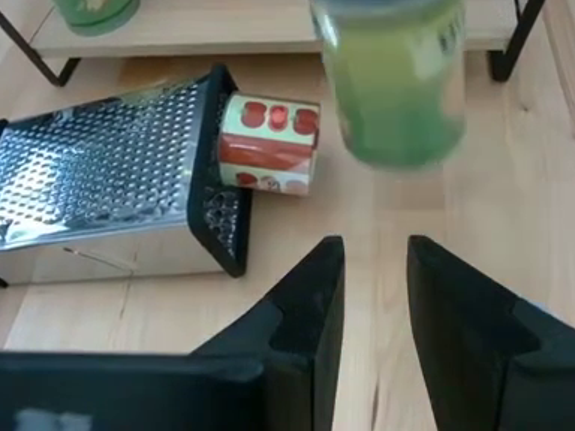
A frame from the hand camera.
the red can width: 0.059 metres
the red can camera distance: 0.296 metres
